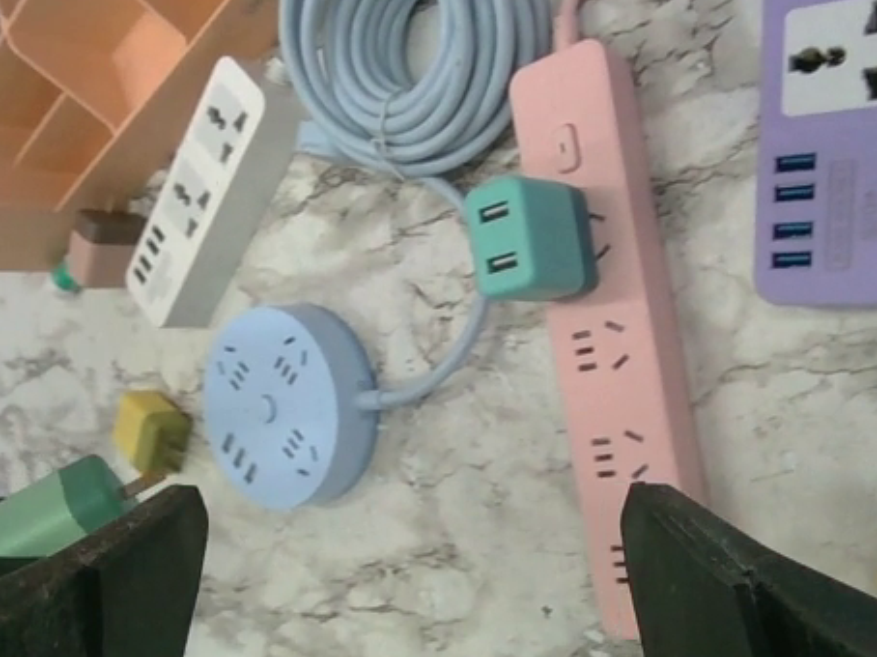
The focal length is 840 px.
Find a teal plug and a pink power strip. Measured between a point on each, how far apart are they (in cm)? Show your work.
Teal plug: at (524, 213), depth ≈ 28.5 cm
Pink power strip: at (615, 335), depth ≈ 31.8 cm
Offset across the image ≈ 5.4 cm
Depth offset = 31.8 − 28.5 = 3.3 cm
Straight-line distance = √(offset across the image² + depth offset²) = √(5.4² + 3.3²) = 6.3 cm
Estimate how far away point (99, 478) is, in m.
0.274
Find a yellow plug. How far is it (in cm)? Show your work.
Pixel: (155, 426)
Edges: (141, 471), (161, 395)
Size in pixels = √((161 − 141)² + (471 − 395)²) = 79 px
Actual size ≈ 4.9 cm
Depth = focal length × actual size ÷ size in pixels = 840 × 4.9 ÷ 79 = 52.1 cm
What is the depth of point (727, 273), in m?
0.318
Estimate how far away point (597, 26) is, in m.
0.340
